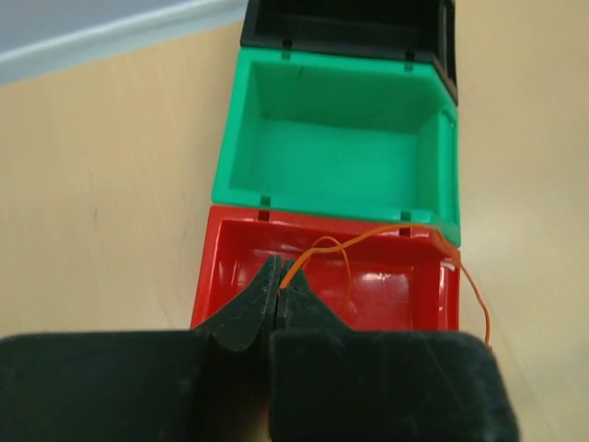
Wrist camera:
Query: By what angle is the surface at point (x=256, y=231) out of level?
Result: 88 degrees.
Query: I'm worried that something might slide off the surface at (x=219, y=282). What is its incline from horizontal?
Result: 82 degrees.
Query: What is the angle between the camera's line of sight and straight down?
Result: 16 degrees.
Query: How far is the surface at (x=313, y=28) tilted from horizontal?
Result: 3 degrees.
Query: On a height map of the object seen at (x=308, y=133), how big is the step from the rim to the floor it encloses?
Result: 7.6 cm.
